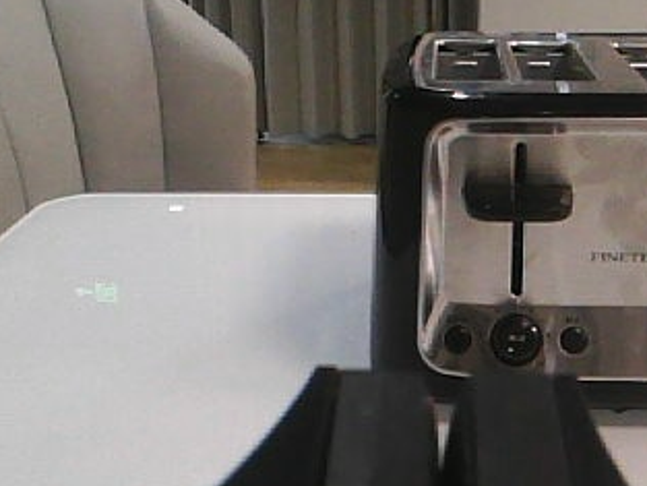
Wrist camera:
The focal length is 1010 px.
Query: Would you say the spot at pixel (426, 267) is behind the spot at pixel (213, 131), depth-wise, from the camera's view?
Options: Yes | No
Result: No
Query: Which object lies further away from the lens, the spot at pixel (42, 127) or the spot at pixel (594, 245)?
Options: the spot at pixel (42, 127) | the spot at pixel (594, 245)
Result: the spot at pixel (42, 127)
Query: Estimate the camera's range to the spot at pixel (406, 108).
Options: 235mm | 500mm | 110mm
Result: 500mm
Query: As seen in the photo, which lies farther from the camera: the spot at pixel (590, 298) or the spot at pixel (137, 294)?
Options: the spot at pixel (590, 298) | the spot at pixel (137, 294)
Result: the spot at pixel (137, 294)
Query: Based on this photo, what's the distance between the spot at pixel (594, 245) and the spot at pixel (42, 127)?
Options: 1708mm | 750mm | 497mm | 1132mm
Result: 1132mm
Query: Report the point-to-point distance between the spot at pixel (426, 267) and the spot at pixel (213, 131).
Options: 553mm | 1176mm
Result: 1176mm
